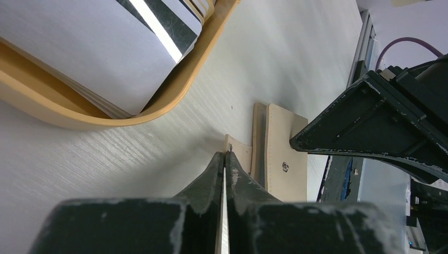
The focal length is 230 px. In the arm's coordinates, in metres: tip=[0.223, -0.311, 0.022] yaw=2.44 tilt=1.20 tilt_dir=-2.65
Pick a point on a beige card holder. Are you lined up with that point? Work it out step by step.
Beige card holder: pixel (285, 161)
Going straight down, the gripper lands at: (208, 157)
Offset right in the image ≈ 0.074 m
Offset up in the image ≈ -0.003 m
Image right, in the arm's axes = (cos(yaw), sin(yaw)) = (cos(2.44), sin(2.44)) = (-0.764, 0.645)
Image up, in the arm's axes = (-sin(yaw), cos(yaw)) = (-0.645, -0.764)
Move = offset right · image right + offset up · image up = 0.074 · (-0.764, 0.645) + (-0.003) · (-0.645, -0.764) = (-0.055, 0.050) m
Goal = tip + move = (0.223, -0.311) + (-0.055, 0.050) = (0.168, -0.261) m
Length of the move = √((-0.055)² + 0.050²) = 0.074 m
Lined up (within 0.02 m)? 0.074 ≥ 0.02, so no
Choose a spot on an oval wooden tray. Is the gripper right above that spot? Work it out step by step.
Oval wooden tray: pixel (36, 84)
Going straight down, the gripper lands at: (208, 157)
Offset right in the image ≈ -0.098 m
Offset up in the image ≈ 0.029 m
Image right, in the arm's axes = (cos(yaw), sin(yaw)) = (cos(2.44), sin(2.44)) = (-0.764, 0.645)
Image up, in the arm's axes = (-sin(yaw), cos(yaw)) = (-0.645, -0.764)
Move = offset right · image right + offset up · image up = -0.098 · (-0.764, 0.645) + 0.029 · (-0.645, -0.764) = (0.056, -0.085) m
Goal = tip + move = (0.223, -0.311) + (0.056, -0.085) = (0.279, -0.396) m
Length of the move = √(0.056² + (-0.085)²) = 0.102 m
Lined up (within 0.02 m)? 0.102 ≥ 0.02, so no
